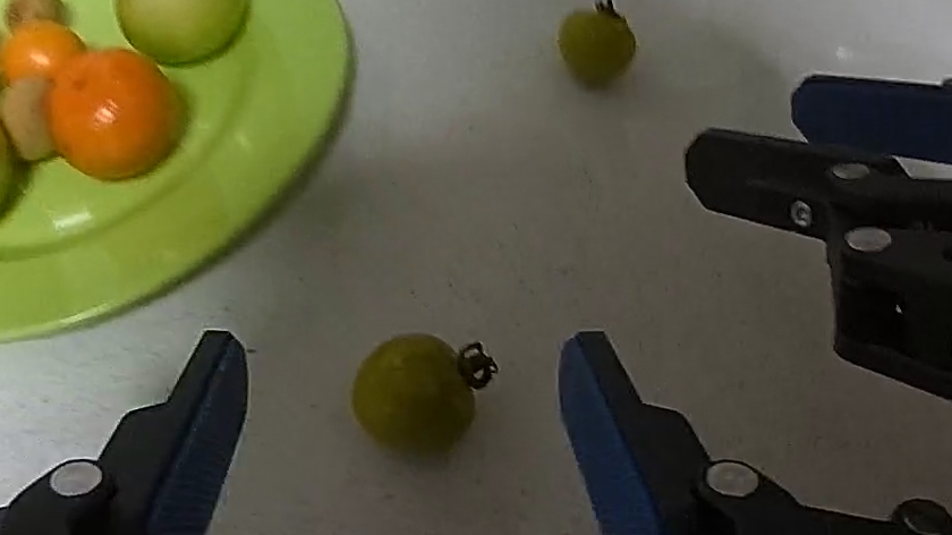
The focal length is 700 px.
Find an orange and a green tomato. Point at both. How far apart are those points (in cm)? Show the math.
Orange: at (111, 107), depth ≈ 19.3 cm
Green tomato: at (413, 388), depth ≈ 14.7 cm
Offset in the image plane ≈ 11.0 cm
Depth offset = 19.3 - 14.7 = 4.6 cm
Total distance = √(offset in the image plane² + depth offset²) = √(11.0² + 4.6²) = 11.9 cm
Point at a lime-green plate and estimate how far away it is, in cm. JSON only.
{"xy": [79, 249], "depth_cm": 18.7}
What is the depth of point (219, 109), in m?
0.233
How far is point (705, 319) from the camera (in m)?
0.181
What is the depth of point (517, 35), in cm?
26.9
